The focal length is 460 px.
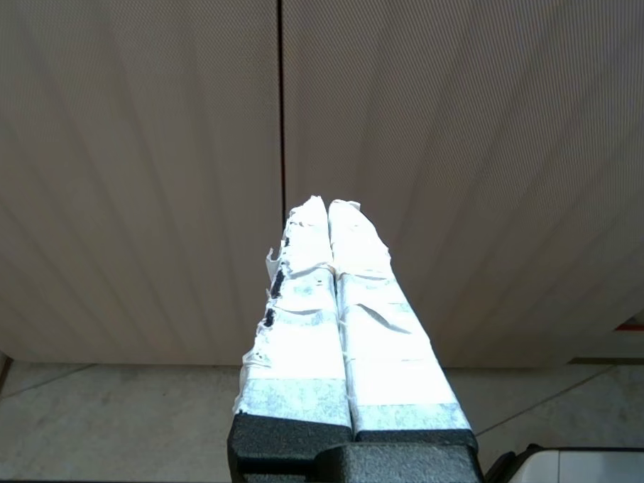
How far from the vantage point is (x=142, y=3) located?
23.6 centimetres

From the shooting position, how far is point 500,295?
1.729ft

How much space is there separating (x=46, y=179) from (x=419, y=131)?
0.926ft

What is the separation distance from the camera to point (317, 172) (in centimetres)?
34.8

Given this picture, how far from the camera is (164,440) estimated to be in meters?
0.685

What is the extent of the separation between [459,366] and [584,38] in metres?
0.552

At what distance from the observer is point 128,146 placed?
0.319 meters

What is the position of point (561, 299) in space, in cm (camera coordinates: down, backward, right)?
(6.5, -53.8, 26.9)

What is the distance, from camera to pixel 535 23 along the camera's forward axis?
0.848ft

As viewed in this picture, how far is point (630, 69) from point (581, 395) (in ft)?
2.077

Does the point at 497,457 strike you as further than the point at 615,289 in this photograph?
Yes

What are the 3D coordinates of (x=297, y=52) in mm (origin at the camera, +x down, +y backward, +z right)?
(-108, -264, -14)

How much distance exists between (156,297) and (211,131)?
0.876ft

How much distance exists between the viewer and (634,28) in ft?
0.869

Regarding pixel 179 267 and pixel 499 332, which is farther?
pixel 499 332

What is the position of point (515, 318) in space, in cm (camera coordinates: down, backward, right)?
(9.4, -58.0, 23.4)

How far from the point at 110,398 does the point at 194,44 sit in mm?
642

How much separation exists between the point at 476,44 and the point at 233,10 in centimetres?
13.6

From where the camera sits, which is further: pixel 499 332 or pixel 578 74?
pixel 499 332

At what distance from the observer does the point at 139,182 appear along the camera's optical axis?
0.350 m

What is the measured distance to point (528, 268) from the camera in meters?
0.480

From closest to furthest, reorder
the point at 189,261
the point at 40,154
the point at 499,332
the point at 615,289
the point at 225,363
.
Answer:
the point at 40,154 → the point at 189,261 → the point at 615,289 → the point at 499,332 → the point at 225,363

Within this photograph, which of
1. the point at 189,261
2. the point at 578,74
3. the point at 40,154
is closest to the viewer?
the point at 578,74
